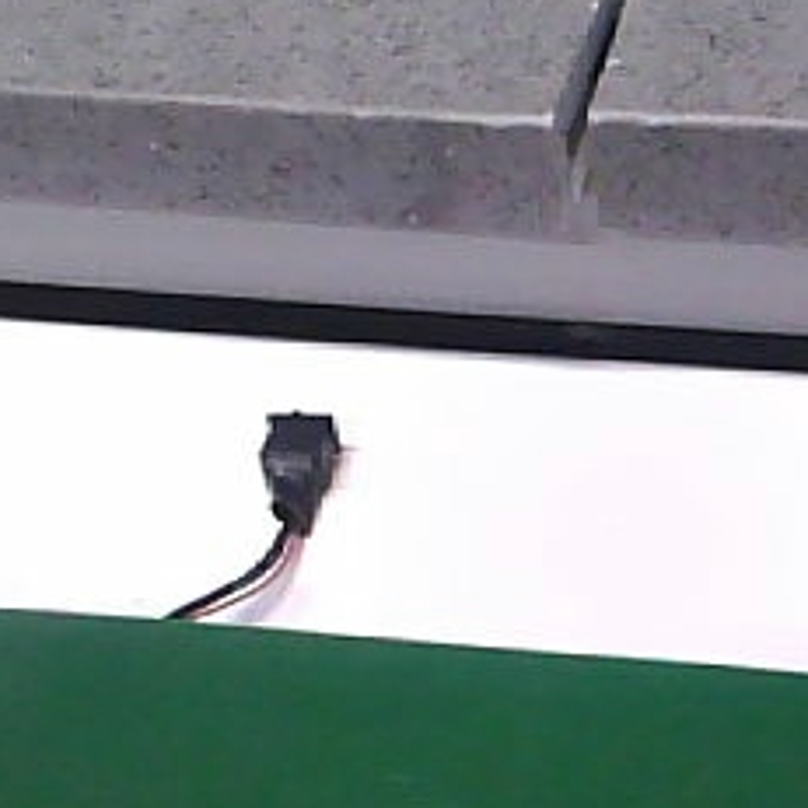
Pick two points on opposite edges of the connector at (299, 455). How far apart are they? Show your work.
Physical size ≈ 3.4 cm
Edges: (283, 522), (310, 413)
Size in pixels = sqrt((310 - 283)^2 + (522 - 413)^2) = 112 px
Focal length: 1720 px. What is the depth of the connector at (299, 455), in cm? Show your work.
Depth = focal length * physical size / size in pixels = 1720 * 3.4 / 112 = 52.2 cm
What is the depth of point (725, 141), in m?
0.471
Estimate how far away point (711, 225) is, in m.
0.492
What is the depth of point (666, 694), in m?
0.368
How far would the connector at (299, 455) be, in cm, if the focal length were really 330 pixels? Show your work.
Depth = focal length * physical size / size in pixels = 330 * 3.4 / 112 = 10.0 cm
